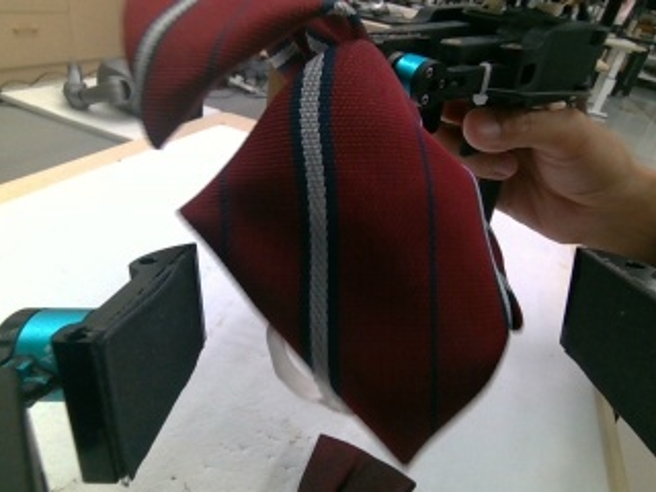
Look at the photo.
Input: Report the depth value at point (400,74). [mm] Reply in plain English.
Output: In camera coordinates, point (400,74) has a depth of 146mm.
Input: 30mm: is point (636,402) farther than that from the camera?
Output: Yes
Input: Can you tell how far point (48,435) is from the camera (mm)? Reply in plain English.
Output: In camera coordinates, point (48,435) has a depth of 229mm.
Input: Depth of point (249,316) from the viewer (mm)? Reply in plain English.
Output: Looking through the camera, point (249,316) is about 325mm away.
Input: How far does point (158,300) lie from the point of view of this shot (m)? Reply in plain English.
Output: The camera is separated from point (158,300) by 0.076m.
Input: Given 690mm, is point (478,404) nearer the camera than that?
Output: Yes
